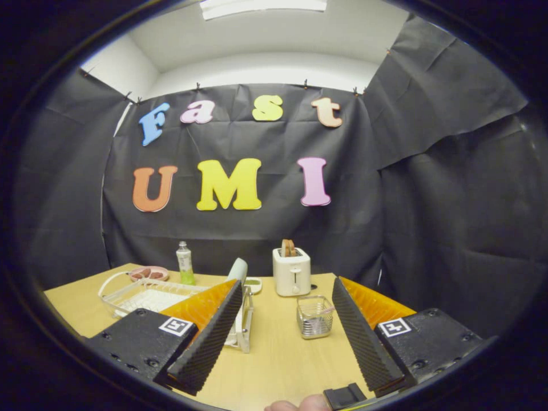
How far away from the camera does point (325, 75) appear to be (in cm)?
93.9

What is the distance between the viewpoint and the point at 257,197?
882mm

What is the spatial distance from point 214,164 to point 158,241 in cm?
55.8

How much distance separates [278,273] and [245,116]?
35.53 inches

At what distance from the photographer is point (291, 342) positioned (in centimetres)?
28.9

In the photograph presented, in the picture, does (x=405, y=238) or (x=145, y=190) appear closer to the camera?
(x=405, y=238)

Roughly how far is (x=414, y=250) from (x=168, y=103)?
1691 millimetres

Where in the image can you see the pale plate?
(236, 269)

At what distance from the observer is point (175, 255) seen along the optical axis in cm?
83.7

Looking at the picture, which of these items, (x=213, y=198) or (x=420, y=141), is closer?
(x=420, y=141)

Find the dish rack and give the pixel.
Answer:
(149, 297)

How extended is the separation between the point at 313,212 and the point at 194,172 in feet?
2.129

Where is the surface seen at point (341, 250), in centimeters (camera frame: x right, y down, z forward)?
(34.7, 27.0, 88.2)

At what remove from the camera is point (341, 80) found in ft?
3.081

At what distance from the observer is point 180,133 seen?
871mm

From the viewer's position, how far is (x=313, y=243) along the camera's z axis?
2.900ft

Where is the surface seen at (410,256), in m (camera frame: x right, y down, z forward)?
(0.610, 0.260, 0.627)

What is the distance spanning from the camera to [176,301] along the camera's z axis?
447mm
